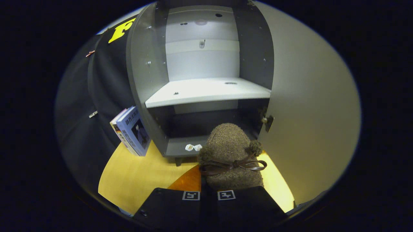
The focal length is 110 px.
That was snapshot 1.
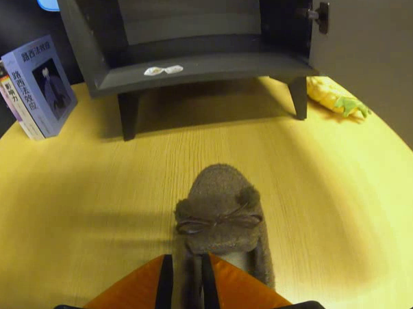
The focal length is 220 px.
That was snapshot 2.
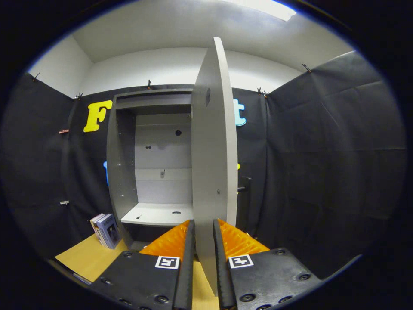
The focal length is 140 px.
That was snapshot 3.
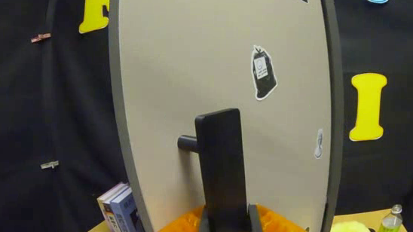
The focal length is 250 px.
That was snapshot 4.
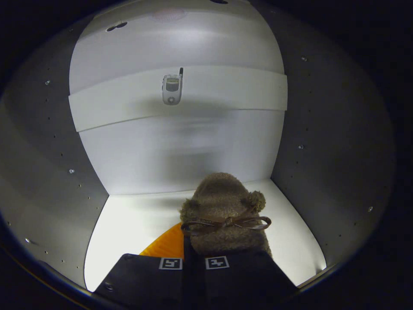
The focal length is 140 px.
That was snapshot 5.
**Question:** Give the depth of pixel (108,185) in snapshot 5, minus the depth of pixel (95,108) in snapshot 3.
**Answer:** -59.5 cm

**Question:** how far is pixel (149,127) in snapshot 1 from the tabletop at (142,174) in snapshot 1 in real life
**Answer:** about 30.7 cm

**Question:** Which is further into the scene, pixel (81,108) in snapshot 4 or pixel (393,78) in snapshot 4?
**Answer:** pixel (81,108) in snapshot 4

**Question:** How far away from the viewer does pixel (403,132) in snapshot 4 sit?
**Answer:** about 74.5 cm

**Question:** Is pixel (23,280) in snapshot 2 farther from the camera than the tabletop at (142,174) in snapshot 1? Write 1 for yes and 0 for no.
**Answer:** 0

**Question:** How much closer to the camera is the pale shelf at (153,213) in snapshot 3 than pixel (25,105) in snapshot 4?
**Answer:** 31.7 cm

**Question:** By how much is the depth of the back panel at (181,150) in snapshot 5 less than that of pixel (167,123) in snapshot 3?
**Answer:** 56.1 cm

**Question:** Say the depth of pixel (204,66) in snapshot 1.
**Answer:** about 41.9 cm

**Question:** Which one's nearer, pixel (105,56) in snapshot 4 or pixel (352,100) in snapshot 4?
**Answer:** pixel (352,100) in snapshot 4

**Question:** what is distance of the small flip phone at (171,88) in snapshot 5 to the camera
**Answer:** about 15.0 cm

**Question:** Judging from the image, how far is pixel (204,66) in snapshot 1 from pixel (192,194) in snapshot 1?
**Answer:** about 49.5 cm

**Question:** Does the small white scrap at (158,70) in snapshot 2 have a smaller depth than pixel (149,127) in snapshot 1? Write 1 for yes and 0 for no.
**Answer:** 0

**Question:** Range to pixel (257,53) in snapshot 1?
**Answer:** about 25.0 cm

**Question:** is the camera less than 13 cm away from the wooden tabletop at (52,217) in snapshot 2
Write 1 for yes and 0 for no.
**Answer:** 0

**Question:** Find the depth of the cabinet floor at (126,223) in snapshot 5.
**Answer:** about 16.4 cm

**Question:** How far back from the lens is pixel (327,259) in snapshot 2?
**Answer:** about 21.0 cm

